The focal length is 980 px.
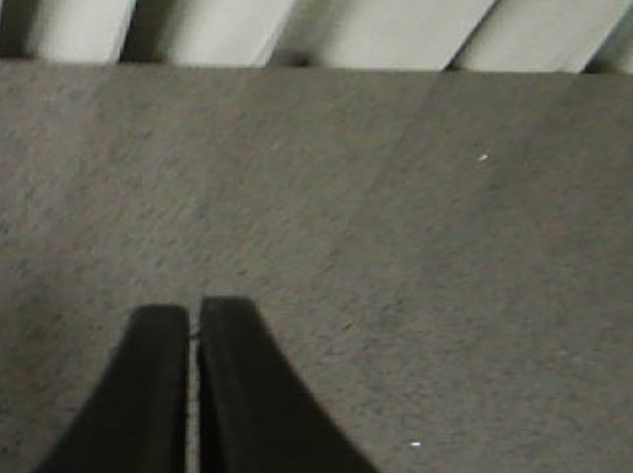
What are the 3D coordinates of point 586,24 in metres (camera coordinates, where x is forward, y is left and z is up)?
(0.803, -0.217, 0.171)

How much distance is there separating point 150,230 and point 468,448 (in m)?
0.237

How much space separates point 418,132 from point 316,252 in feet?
0.580

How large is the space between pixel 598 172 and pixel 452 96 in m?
0.136

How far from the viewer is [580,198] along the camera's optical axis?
82.8 centimetres

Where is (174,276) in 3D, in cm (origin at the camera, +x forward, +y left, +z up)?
(62.4, 9.0, -2.6)

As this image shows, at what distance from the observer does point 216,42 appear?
70.3 centimetres

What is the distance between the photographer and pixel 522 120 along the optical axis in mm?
867

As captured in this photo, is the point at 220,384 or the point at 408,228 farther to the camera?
the point at 408,228

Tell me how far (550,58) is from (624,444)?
318mm

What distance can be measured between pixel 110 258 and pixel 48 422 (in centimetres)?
11.9

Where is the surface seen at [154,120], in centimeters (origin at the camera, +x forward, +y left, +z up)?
(70.1, 11.7, 8.3)

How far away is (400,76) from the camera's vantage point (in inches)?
33.16

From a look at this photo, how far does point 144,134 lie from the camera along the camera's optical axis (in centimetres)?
69.0

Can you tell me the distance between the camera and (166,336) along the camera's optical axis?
0.336 feet

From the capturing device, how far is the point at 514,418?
0.655 metres

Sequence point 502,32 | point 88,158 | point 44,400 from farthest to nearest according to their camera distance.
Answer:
point 502,32 → point 88,158 → point 44,400

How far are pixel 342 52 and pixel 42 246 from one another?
0.292 m

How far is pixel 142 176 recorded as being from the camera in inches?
26.22

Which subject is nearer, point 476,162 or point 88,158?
point 88,158

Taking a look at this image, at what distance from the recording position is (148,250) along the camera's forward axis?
0.628 m

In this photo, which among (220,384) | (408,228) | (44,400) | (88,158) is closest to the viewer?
(220,384)
